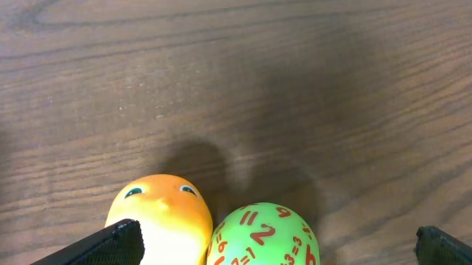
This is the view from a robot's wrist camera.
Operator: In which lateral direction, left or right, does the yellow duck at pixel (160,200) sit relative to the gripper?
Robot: I'm going with left.
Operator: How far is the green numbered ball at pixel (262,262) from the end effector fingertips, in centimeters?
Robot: 5.6cm, roughly.
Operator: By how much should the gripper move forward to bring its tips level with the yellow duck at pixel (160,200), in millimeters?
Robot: 56mm from the fingertips.
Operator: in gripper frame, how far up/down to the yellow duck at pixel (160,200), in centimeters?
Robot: Shift 2.3cm down.
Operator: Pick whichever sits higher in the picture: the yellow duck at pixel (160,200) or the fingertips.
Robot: In the picture, the yellow duck at pixel (160,200) appears higher than the fingertips.
